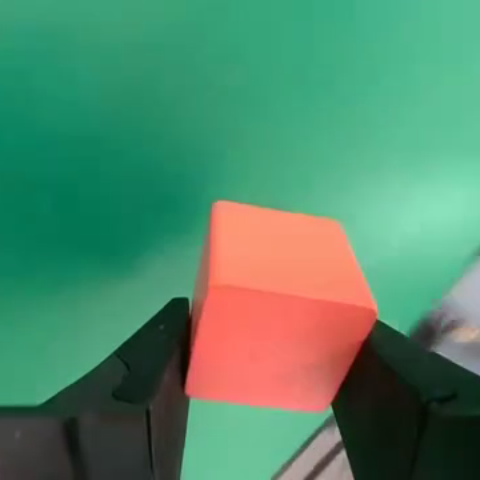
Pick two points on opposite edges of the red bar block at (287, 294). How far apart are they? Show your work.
True size ~ 3.8 cm
Opposite edges: (269, 406), (300, 215)
Size in the image = sqrt((300 - 269)**2 + (406 - 215)**2) = 193 px
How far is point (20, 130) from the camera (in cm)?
9.0
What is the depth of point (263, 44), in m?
0.11
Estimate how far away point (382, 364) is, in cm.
6.9
